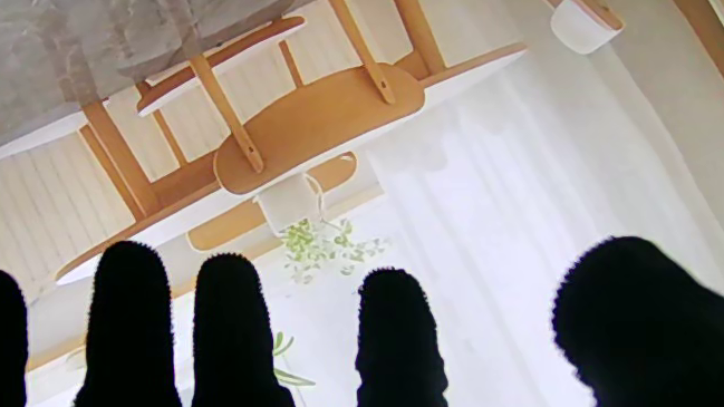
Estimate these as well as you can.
From the point at (38,240), how far is the point at (153,205) (cm)? Around 10 cm
Given 78 cm, is the point at (650,37) nearer the camera than that? Yes or no? Yes
Quick one: depth of the point at (689,351) (cm)? Around 7 cm
Depth estimate for the point at (402,110), please. [cm] Around 49 cm
Work out how far the point at (565,128) is from the camera's viewpoint. [cm] Around 51 cm
